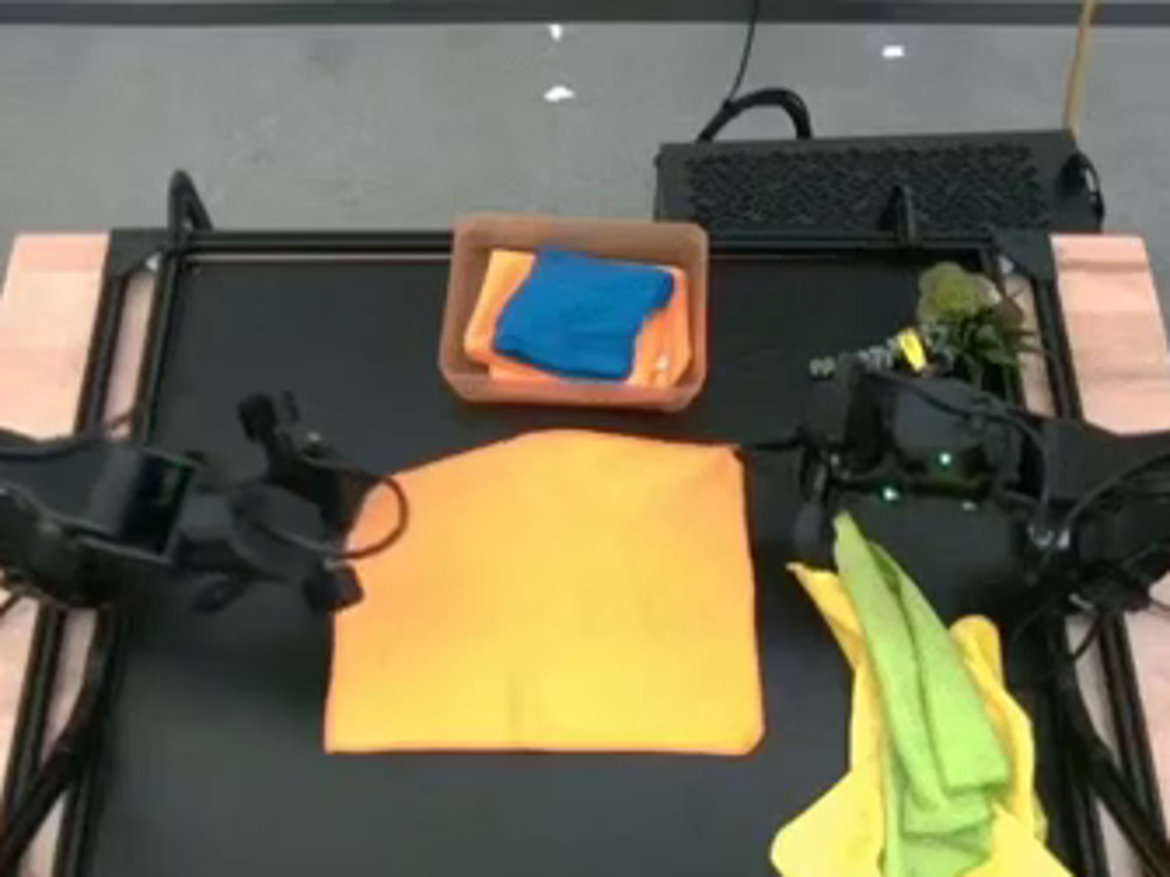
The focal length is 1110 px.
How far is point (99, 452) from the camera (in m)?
0.740
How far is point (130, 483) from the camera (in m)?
0.741
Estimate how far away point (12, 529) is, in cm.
88.3
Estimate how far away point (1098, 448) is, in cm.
80.4
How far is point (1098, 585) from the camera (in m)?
0.910
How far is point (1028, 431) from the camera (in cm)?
84.0
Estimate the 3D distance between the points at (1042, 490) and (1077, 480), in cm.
2.5
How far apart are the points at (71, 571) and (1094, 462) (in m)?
0.803
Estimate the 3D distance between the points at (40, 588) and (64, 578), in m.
0.023
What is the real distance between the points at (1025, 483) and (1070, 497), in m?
0.033
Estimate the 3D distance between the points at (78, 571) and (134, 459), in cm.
23.7
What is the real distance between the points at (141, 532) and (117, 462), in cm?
5.0
